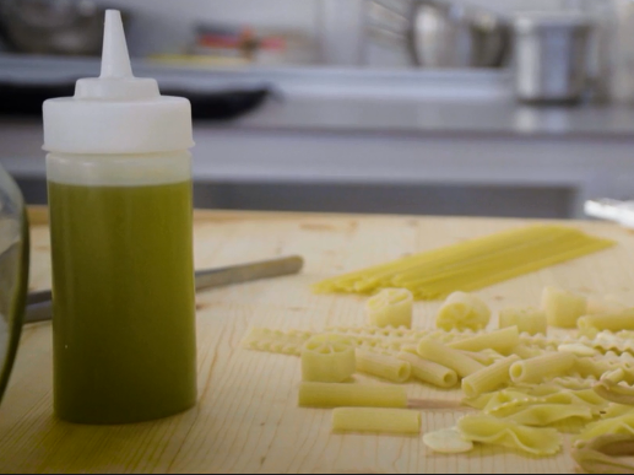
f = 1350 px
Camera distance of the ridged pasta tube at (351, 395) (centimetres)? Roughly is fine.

60 cm

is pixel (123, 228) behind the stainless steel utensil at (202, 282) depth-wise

no

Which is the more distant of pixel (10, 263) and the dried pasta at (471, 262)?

the dried pasta at (471, 262)

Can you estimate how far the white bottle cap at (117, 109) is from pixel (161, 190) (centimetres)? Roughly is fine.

4 cm

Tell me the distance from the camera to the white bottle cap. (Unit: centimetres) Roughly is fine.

55 cm

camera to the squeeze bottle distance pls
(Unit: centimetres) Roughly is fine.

57 cm

